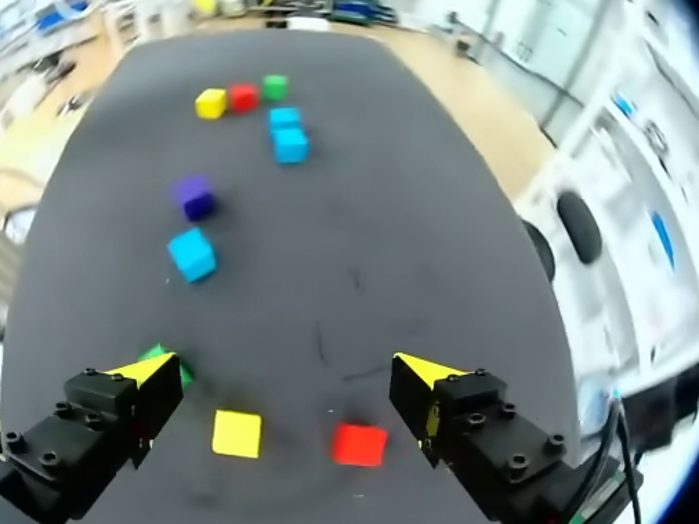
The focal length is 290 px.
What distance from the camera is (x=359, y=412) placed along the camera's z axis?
0.22 metres

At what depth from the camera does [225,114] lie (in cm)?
34.8

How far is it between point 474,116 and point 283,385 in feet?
8.84

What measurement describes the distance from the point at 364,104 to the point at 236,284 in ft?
1.19

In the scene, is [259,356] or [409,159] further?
[409,159]

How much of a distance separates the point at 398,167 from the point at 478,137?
82.60 inches

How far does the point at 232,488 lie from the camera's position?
16.2 centimetres

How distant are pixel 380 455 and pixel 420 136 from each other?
42.7 cm

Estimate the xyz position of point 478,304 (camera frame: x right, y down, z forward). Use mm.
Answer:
(146, 47, 302)

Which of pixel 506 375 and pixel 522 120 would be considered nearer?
pixel 506 375

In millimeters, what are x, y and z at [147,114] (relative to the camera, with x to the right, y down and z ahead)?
(-293, -226, 318)

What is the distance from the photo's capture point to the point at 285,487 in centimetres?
17.5

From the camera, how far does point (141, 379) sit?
6.7 cm

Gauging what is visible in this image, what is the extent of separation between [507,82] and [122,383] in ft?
14.31

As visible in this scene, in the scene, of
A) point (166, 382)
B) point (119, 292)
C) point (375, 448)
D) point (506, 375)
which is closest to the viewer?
point (166, 382)

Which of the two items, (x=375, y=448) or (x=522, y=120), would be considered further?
(x=522, y=120)

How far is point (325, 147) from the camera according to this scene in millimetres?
356

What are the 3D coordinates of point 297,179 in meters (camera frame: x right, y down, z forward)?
(-0.057, -0.094, 0.317)

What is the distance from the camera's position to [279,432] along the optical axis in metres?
0.20

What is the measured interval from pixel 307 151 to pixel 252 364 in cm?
25.7

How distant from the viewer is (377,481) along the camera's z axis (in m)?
0.19

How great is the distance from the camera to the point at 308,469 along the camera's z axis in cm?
18.7

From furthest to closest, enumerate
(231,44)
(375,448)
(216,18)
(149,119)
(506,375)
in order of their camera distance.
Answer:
(216,18) → (231,44) → (149,119) → (506,375) → (375,448)
